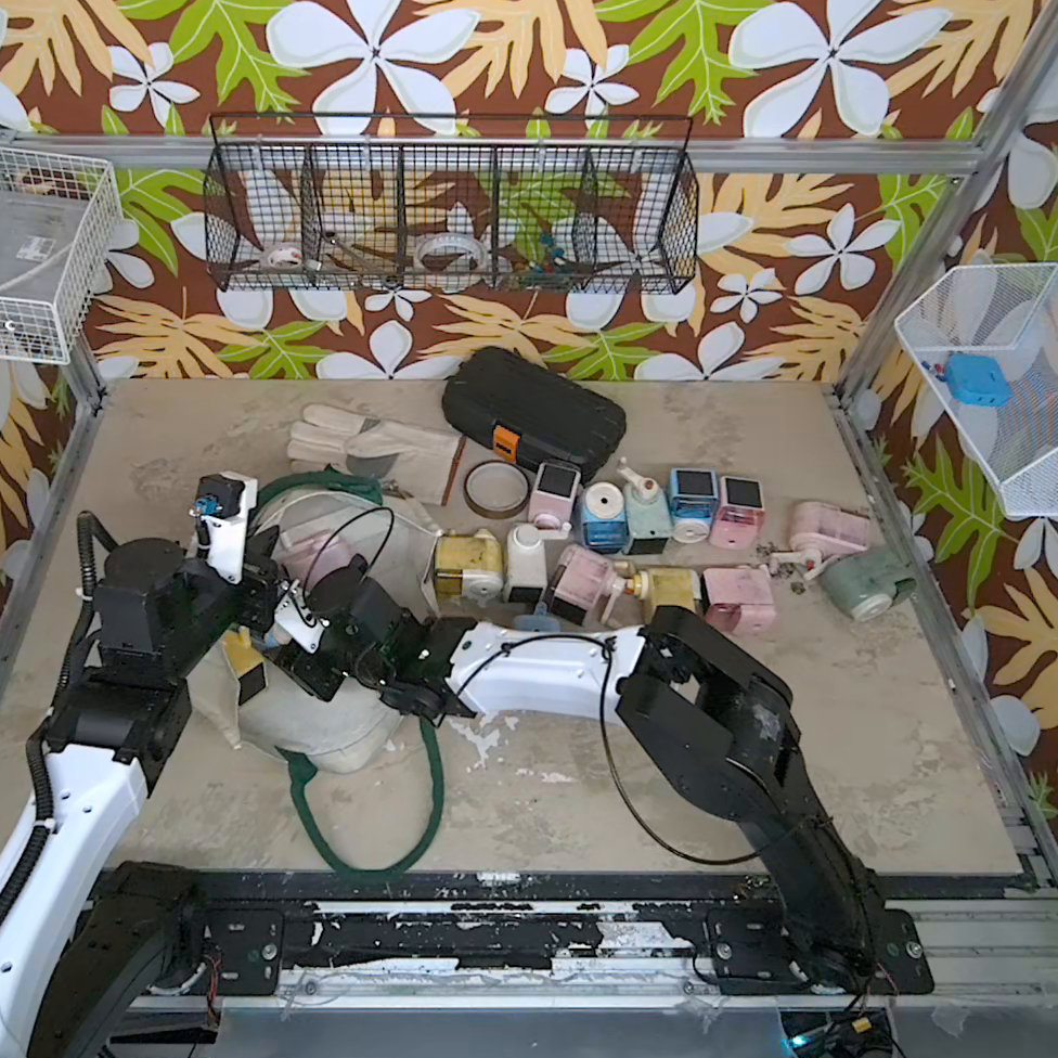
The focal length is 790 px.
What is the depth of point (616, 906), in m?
0.79
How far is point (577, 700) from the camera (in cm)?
57.8
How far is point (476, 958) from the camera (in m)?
0.76
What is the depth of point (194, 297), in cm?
114.9
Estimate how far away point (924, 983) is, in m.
0.74
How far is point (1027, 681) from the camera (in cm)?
90.2
